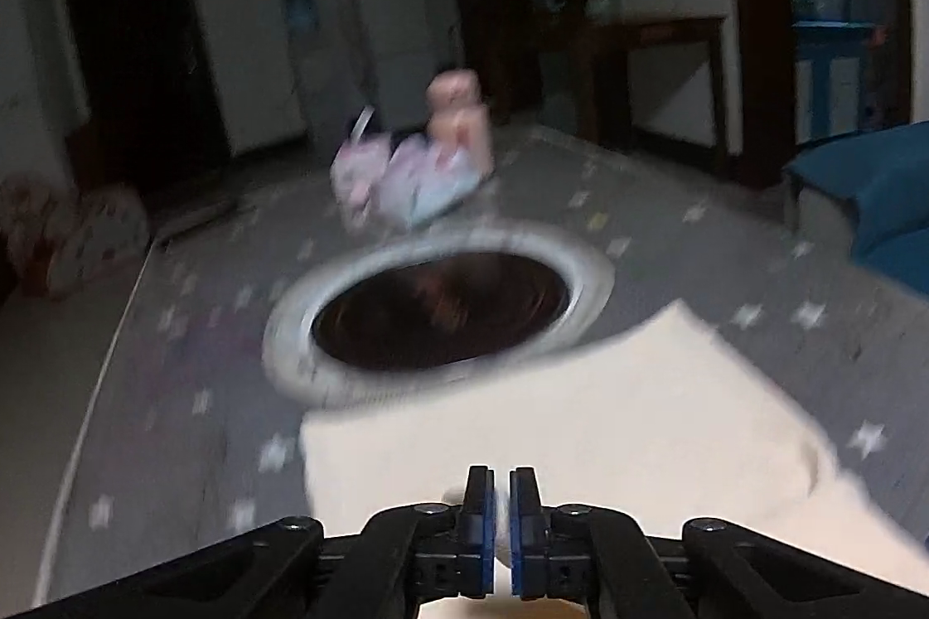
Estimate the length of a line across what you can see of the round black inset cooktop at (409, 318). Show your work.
Physical span ≈ 22.9 cm
Edges: (315, 340), (566, 283)
Span in the image = √((566 - 315)² + (340 - 283)²) = 257 px
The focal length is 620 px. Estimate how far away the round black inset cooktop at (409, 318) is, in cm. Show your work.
Distance from the camera = focal length · physical span / span in the image = 620 · 22.9 / 257 = 55.2 cm
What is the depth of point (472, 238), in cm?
67.0
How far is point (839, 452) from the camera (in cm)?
31.5
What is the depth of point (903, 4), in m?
1.456
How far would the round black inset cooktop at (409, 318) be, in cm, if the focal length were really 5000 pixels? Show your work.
Distance from the camera = focal length · physical span / span in the image = 5000 · 22.9 / 257 = 445.5 cm
